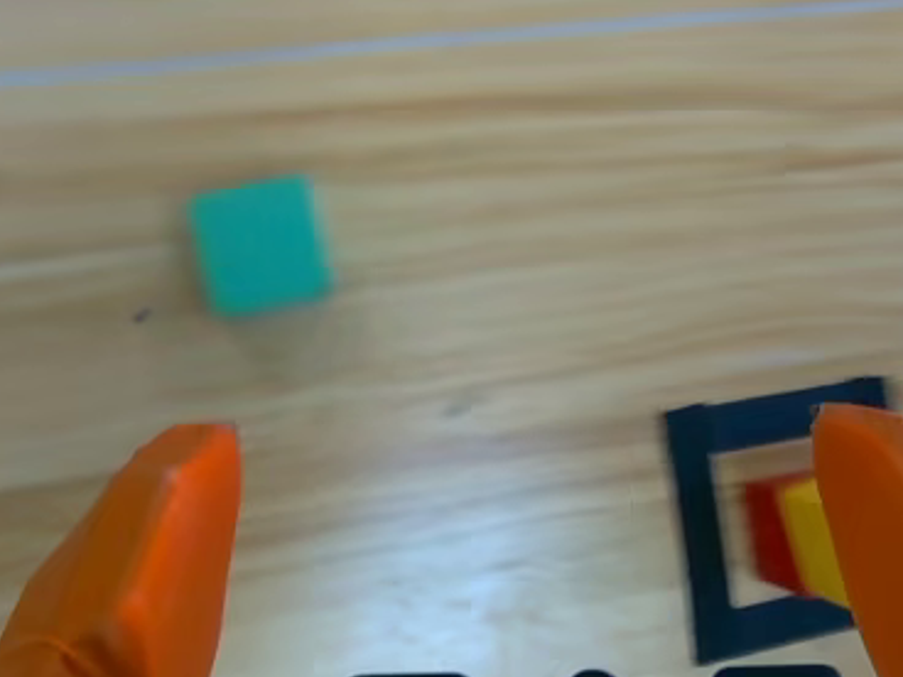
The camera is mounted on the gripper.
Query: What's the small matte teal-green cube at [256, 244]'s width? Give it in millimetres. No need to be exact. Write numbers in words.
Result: forty-three millimetres
